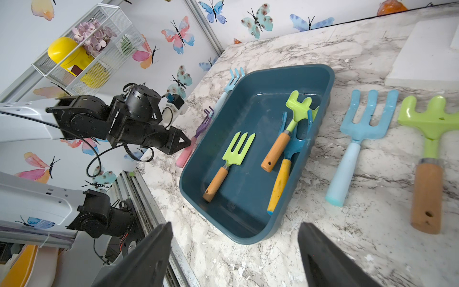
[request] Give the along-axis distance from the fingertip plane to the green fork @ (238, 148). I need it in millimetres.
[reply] About 297 millimetres along the axis.
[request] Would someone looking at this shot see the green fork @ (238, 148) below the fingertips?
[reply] No.
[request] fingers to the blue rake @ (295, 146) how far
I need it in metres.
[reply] 0.270 metres away.
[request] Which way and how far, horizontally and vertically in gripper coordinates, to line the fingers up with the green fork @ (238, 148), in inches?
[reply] Shift 0.7 inches to the right and 4.3 inches down.
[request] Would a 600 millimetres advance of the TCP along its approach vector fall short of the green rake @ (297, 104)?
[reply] no
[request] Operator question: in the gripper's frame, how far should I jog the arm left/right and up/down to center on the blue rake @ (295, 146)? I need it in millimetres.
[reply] To center the blue rake @ (295, 146) on the tool axis, the gripper moves 130 millimetres to the right and 65 millimetres down.
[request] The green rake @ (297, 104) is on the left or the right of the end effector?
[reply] My answer: right.
